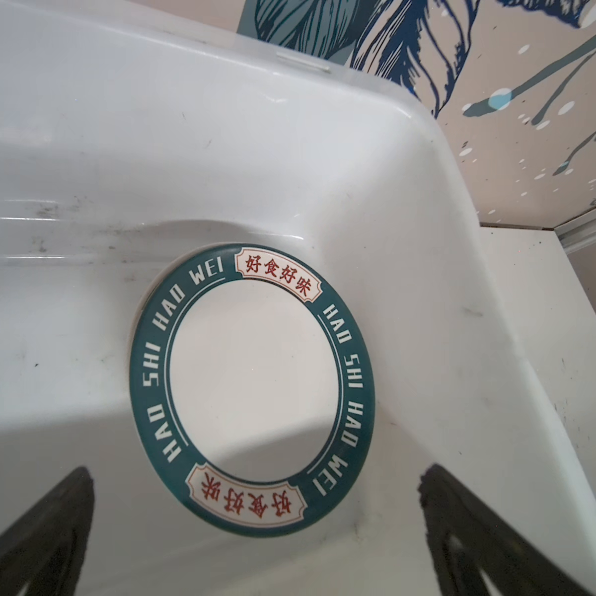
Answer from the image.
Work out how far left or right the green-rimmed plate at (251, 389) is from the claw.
Approximately 0.001 m to the left.
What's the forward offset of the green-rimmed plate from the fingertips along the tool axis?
0.111 m forward.
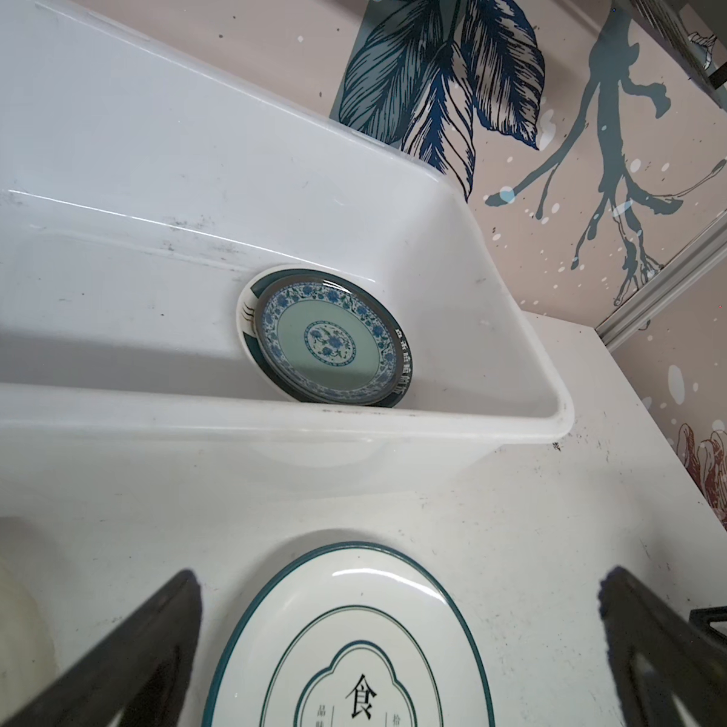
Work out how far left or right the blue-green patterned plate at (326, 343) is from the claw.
Approximately 0.067 m to the left.
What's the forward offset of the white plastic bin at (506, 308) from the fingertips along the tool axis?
0.267 m forward.
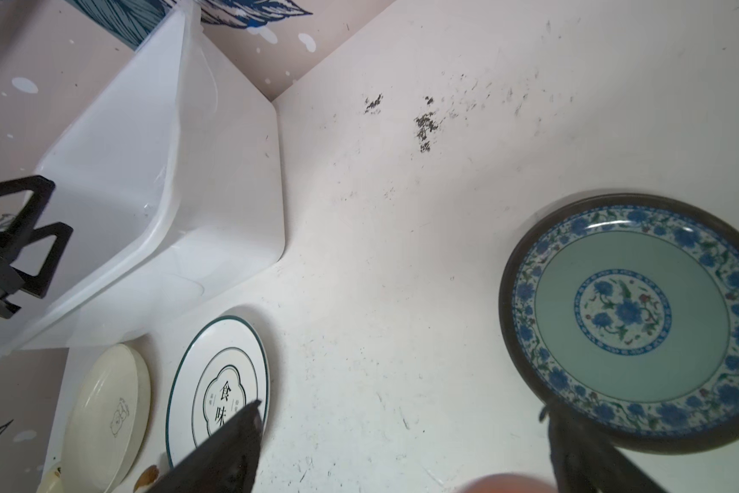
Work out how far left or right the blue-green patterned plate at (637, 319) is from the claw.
Approximately 0.157 m to the right.
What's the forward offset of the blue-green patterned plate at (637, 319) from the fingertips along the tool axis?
0.090 m forward.
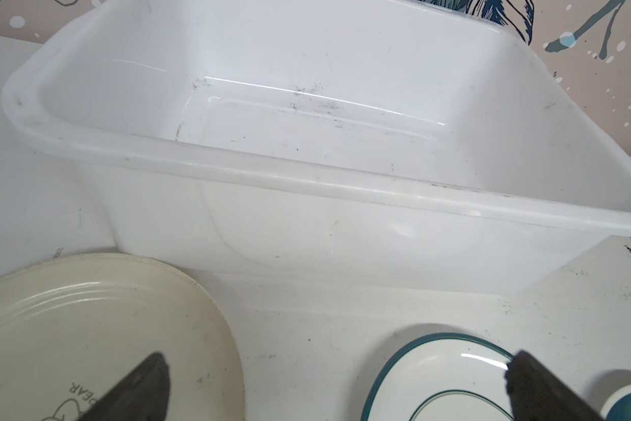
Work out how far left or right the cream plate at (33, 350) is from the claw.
Approximately 0.186 m to the left.
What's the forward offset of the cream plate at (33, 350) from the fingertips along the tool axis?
0.085 m forward.
